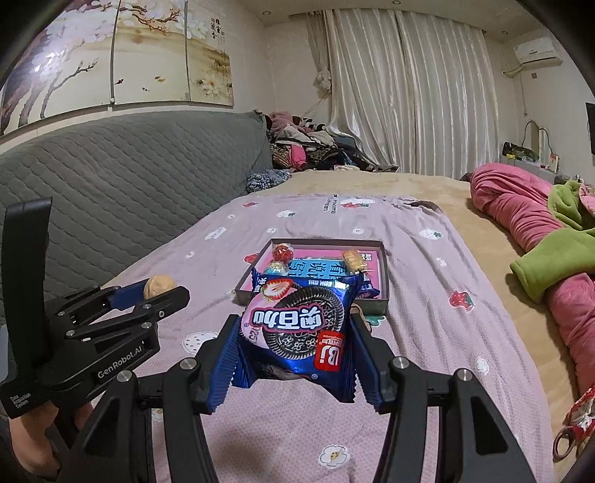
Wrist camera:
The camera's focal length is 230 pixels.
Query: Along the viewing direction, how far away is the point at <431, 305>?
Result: ~367 mm
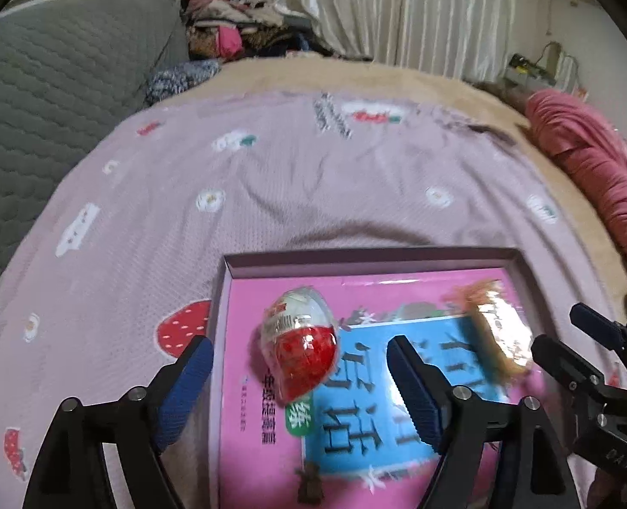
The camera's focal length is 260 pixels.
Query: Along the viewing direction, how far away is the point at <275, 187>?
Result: ~295 mm
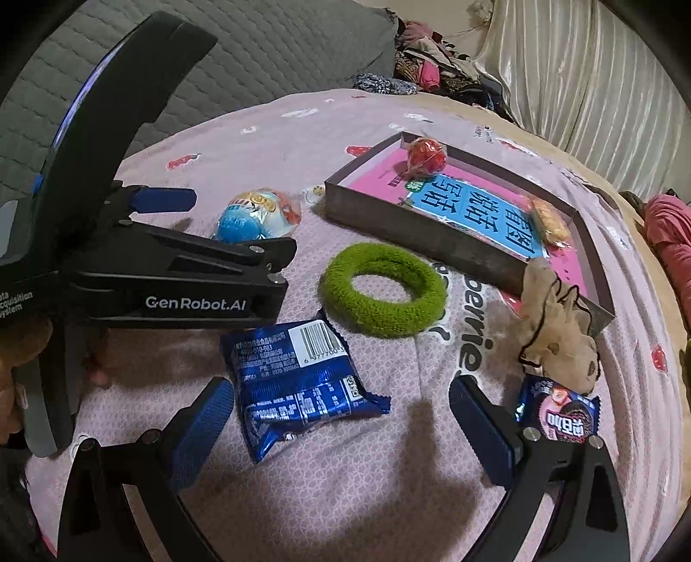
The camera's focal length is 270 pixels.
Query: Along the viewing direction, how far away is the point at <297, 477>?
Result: ~97 mm
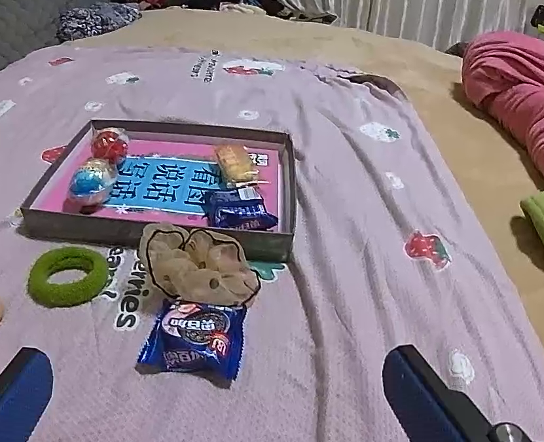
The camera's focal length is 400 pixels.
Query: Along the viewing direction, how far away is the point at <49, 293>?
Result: ~313 mm
